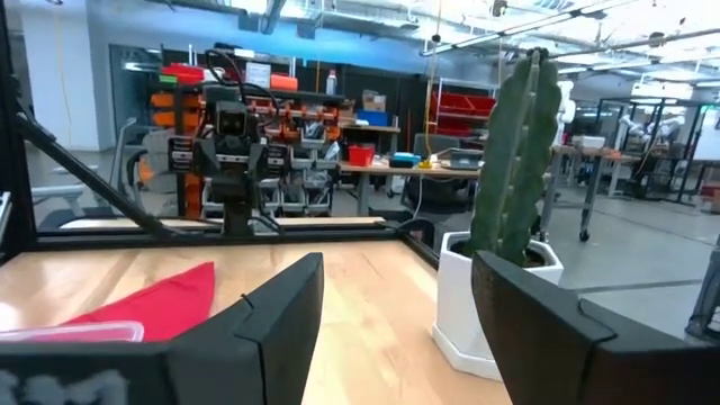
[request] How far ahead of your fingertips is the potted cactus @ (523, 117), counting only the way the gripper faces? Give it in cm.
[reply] 28.5 cm
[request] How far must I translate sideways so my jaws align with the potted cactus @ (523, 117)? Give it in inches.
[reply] right by 6.1 in
